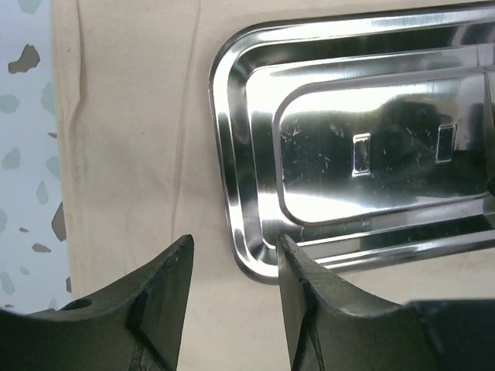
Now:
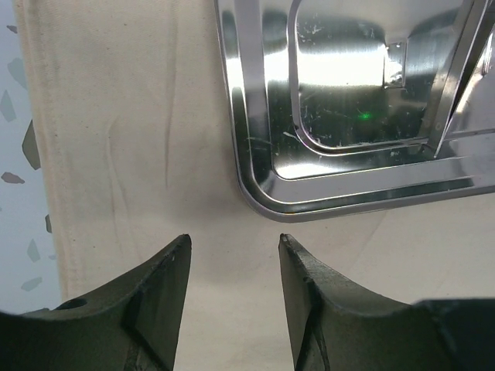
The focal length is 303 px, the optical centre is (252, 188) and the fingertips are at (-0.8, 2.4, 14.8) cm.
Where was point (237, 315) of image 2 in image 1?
[229, 361]
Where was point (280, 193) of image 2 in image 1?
[266, 257]
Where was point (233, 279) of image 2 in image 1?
[226, 330]
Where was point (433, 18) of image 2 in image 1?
[391, 124]
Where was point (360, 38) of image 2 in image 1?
[332, 137]
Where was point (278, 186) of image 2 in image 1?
[264, 253]
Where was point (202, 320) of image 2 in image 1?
[197, 364]
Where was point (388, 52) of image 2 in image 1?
[356, 148]
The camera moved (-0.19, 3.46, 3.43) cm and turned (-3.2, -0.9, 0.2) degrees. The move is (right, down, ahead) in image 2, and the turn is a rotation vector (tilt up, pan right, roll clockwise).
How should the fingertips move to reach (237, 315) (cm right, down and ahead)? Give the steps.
Same point in image 1: (229, 361)
Lens distortion: small
Corrected for the turn = (229, 361) rotated by (3.2, 0.9, -0.2) degrees = (235, 339)
Shift in y = 339 - 315 = 24 px
Pixels from centre = 339 - 188 = 151 px
Depth = (focal length · move down - pixels from centre · move ahead) / shift = (303 · 3.46 - 151 · 3.43) / 24 = (1048.38 - 517.93) / 24 = 530.45 / 24 = 22.1 cm
Right of the camera = (x - centre x) · depth / focal length = (237 - 252) · 22.1 / 303 = -1.1 cm
Down from the camera = (y - centre y) · depth / focal length = (315 - 188) · 22.1 / 303 = 9.3 cm
Offset = (right, down, depth) - fingertips = (-1.1, 9.3, 22.1) - (-0.8, 2.4, 14.8) = (-0.3, 6.9, 7.3) cm
Between the fingers? no
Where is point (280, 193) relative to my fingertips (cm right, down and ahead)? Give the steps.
Same point in image 1: (266, 257)
Lens distortion: small
Corrected for the turn = (266, 257) rotated by (3.2, 0.9, -0.2) degrees = (271, 239)
Shift in y = 239 - 193 = 46 px
Pixels from centre = 239 - 188 = 51 px
Depth = (focal length · move down - pixels from centre · move ahead) / shift = (303 · 3.46 - 51 · 3.43) / 46 = (1048.38 - 174.93) / 46 = 873.45 / 46 = 19.0 cm
Right of the camera = (x - centre x) · depth / focal length = (280 - 252) · 19.0 / 303 = 1.8 cm
Down from the camera = (y - centre y) · depth / focal length = (193 - 188) · 19.0 / 303 = 0.3 cm
Offset = (right, down, depth) - fingertips = (1.8, 0.3, 19.0) - (-0.8, 2.4, 14.8) = (2.6, -2.1, 4.2) cm
Between the fingers? no
